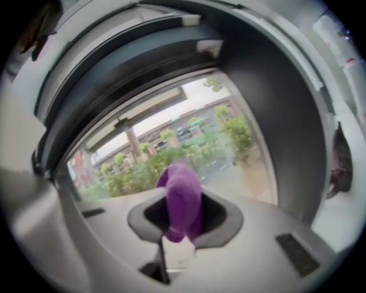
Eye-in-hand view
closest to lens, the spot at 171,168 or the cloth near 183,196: the cloth near 183,196
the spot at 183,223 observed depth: 7.3 cm
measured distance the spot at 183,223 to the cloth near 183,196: 3.4 cm
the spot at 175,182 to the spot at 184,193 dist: 1.4 cm
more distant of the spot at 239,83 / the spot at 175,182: the spot at 239,83
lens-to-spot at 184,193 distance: 7.3 cm
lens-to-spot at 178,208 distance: 7.4 cm
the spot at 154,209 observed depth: 6.2 cm
